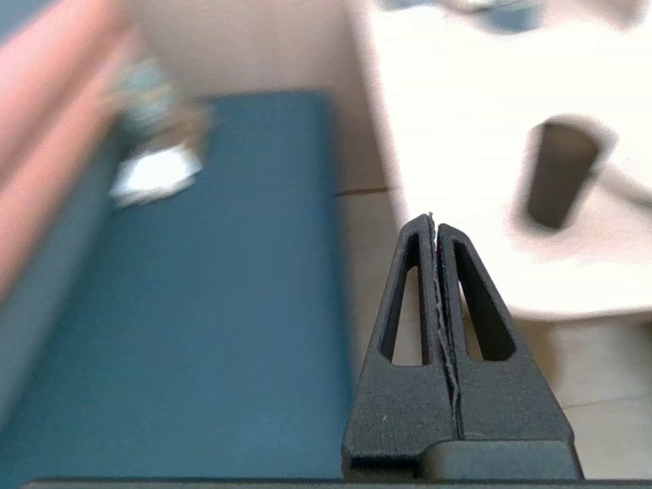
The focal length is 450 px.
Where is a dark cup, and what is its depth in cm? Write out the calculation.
Position in the image: (568, 151)
Opposite edges: (531, 217), (577, 126)
Apparent size = √((577 − 531)² + (217 − 126)²) = 102 px
True size ≈ 11.1 cm
Depth = focal length × true size ÷ apparent size = 450 × 11.1 ÷ 102 = 49.0 cm
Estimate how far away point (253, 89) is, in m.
1.475
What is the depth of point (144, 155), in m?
1.084
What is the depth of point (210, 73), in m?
1.412
